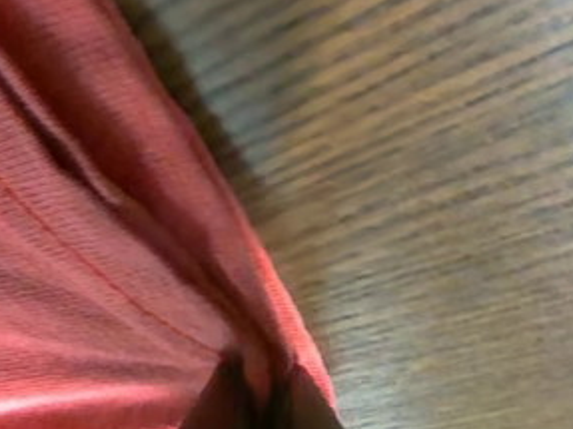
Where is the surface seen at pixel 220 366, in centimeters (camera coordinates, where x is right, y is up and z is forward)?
(-0.9, -2.1, 9.1)

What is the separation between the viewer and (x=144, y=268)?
0.08 metres

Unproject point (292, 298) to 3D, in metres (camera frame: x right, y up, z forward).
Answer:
(0.001, -0.011, 0.088)

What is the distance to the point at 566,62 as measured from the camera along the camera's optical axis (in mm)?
59

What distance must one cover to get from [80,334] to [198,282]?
0.03 m

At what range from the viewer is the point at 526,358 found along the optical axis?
0.09 m

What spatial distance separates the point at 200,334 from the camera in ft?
0.30

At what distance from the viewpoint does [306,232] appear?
0.258ft

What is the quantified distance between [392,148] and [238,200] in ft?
0.06

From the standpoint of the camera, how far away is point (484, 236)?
3.00 inches

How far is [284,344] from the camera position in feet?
0.30

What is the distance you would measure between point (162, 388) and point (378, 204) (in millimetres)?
52

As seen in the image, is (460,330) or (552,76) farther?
(460,330)

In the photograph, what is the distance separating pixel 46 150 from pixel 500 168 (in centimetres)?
5.0

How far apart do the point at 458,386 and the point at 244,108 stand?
5.7cm

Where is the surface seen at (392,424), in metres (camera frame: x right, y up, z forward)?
(0.017, -0.034, 0.109)

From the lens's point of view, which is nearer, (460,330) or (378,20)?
(378,20)

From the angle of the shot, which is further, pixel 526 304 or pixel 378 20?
pixel 526 304

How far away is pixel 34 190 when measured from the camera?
76mm

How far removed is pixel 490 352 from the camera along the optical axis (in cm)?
9.2

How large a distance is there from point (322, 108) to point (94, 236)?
0.110ft
